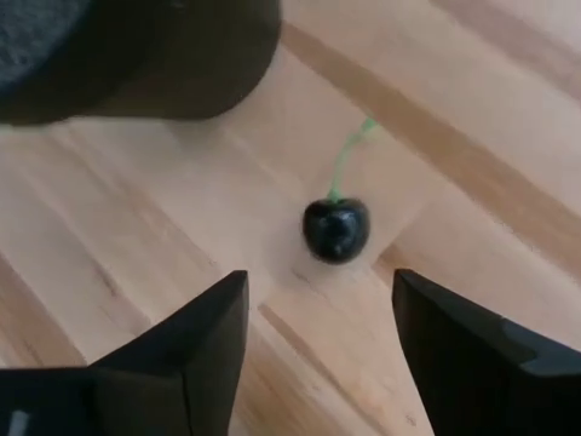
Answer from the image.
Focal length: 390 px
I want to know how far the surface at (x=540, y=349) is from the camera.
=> Roughly 6.2 centimeters.
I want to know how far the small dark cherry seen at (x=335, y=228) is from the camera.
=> Roughly 13.7 centimeters.
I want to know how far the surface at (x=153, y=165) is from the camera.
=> Roughly 18.3 centimeters.
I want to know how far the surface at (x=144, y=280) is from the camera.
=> Roughly 18.6 centimeters.
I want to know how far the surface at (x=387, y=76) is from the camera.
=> Roughly 14.9 centimeters.
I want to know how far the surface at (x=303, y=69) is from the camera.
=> Roughly 15.9 centimeters.
